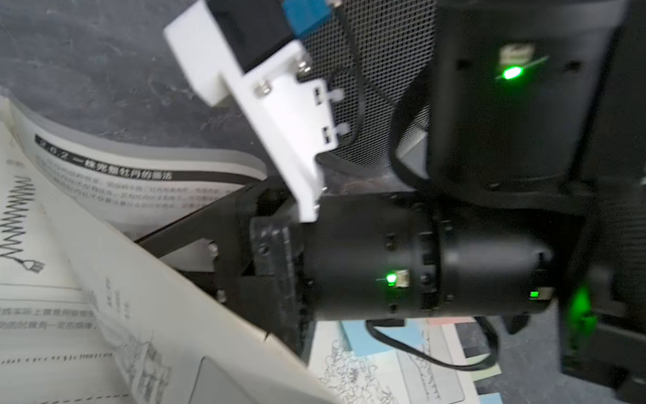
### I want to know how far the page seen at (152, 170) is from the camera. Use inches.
9.1 inches.

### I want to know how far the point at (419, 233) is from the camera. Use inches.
5.8 inches.

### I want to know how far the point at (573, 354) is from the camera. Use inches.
5.0 inches.

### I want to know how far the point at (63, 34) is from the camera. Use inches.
11.5 inches.

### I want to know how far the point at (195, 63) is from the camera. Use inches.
5.7 inches.

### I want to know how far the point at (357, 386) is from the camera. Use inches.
9.7 inches.

